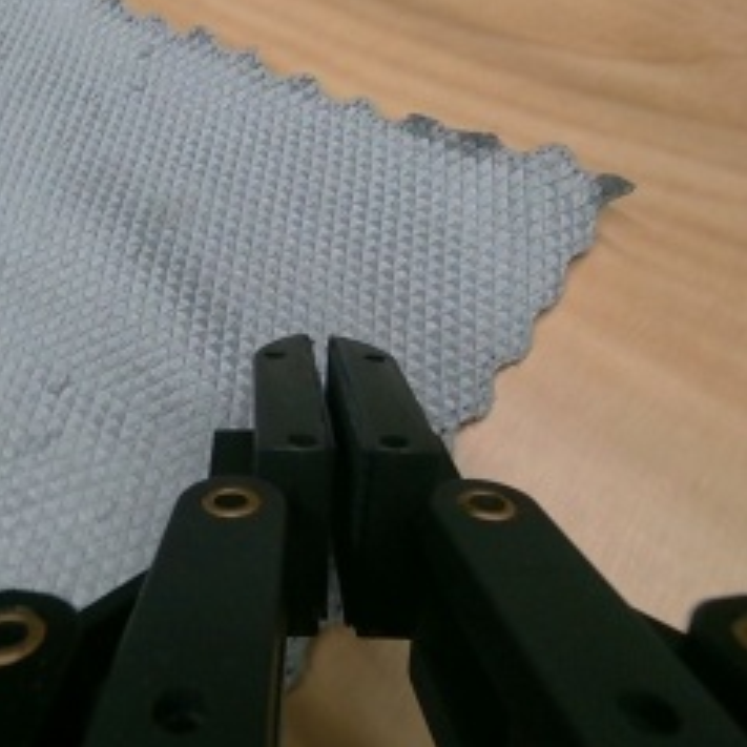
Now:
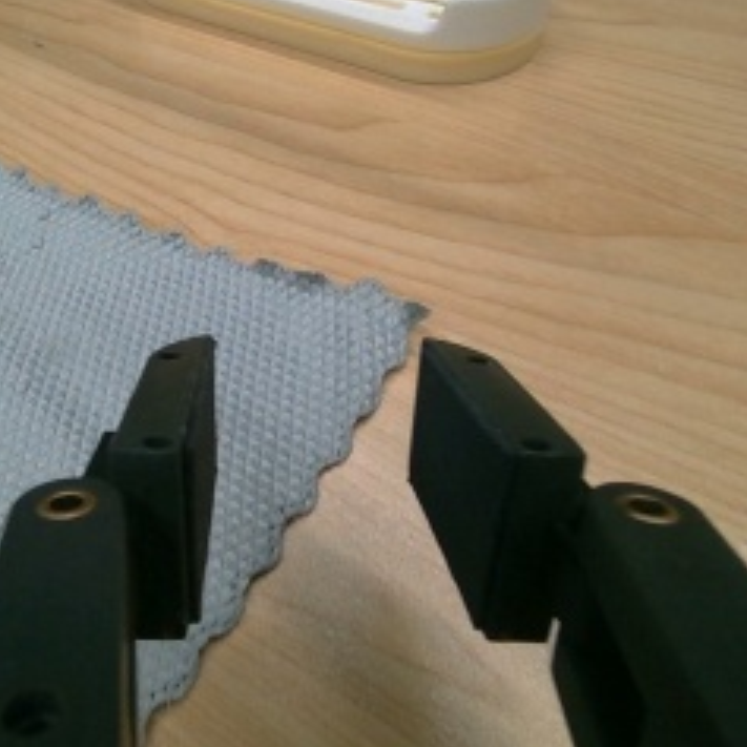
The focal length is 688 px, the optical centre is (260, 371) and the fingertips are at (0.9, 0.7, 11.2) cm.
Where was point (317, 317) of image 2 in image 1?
[485, 190]
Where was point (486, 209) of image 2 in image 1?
[646, 96]
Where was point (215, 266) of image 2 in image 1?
[355, 121]
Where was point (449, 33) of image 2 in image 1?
out of view
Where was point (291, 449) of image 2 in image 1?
[459, 343]
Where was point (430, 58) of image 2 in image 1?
out of view
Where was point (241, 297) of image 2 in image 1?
[388, 161]
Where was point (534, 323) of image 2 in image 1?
[707, 244]
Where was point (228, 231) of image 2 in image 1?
[356, 84]
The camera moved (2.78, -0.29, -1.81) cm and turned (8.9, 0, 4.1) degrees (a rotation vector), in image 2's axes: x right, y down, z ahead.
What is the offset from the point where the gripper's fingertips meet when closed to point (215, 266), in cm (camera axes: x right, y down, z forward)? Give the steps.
In image 1: (355, 121)
Lens distortion: small
Without the rotation = (355, 121) rotated by (-8.9, 0, -4.1) degrees = (337, 231)
Shift in x = 337 − 215 = 122 px
Pixels from centre = 337 − 260 = 77 px
Depth = (focal length × move right − pixels from centre × move ahead) ÷ shift = (688 × 2.78 − 77 × (-1.81)) ÷ 122 = (1912.64 − (-139.37)) ÷ 122 = 2052.01 ÷ 122 = 16.8 cm
Right of the camera = (x − centre x) × depth ÷ focal length = (215 − 260) × 16.8 ÷ 688 = -1.1 cm
Down from the camera = (y − centre y) × depth ÷ focal length = (266 − 371) × 16.8 ÷ 688 = -2.6 cm
Offset = (right, down, depth) − fingertips = (-1.1, -2.6, 16.8) − (0.9, 0.7, 11.2) = (-2.0, -3.3, 5.6) cm
Would closing now pinch that exact spot? no
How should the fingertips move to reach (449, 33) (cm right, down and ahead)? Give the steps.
In image 1: out of view, so can't triangulate
Depth by eye ≈ 20.7 cm
Right of the camera = (x − centre x) × depth ÷ focal length = (449 − 260) × 20.7 ÷ 688 = 5.7 cm
Down from the camera = (y − centre y) × depth ÷ focal length = (33 − 371) × 20.7 ÷ 688 = -10.2 cm
Offset = (right, down, depth) − fingertips = (5.7, -10.2, 20.7) − (0.9, 0.7, 11.2) = (4.8, -10.9, 9.5) cm
Would closing now pinch that exact spot? no
